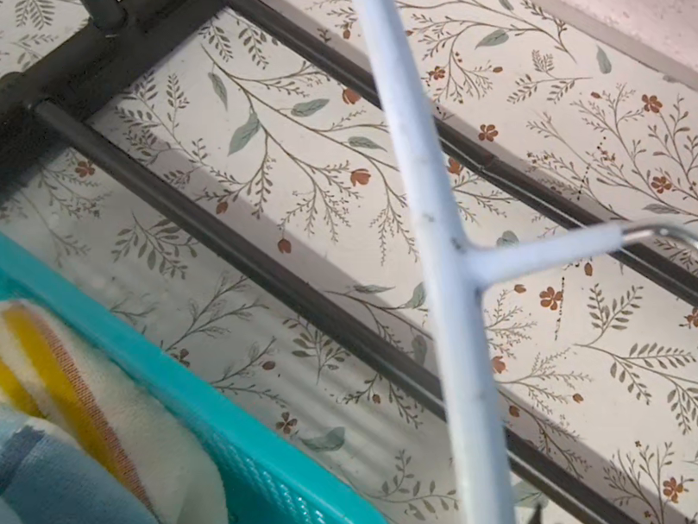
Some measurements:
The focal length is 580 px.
1. Would the surface at [311, 59] be more than 0.28 m from the camera in this shot? Reply YES or NO.
YES
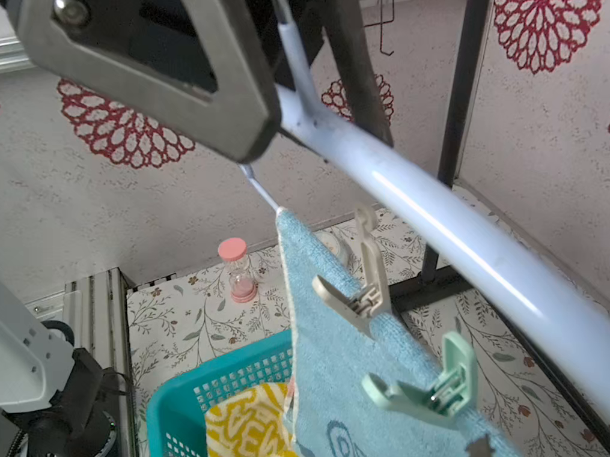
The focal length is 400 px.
2. Would the surface at [521, 100] be more than 0.4 m from the camera in this shot? Reply YES or NO.
YES
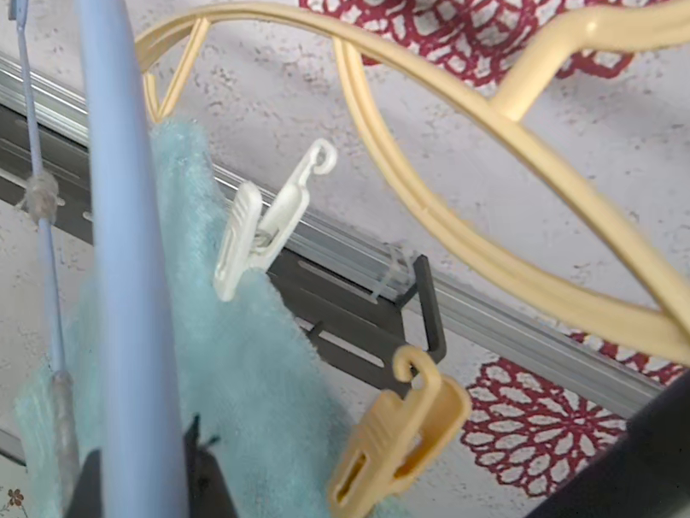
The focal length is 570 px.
3. Would the surface at [277, 114] be more than 1 m from the camera in this shot? Reply YES or NO.
NO
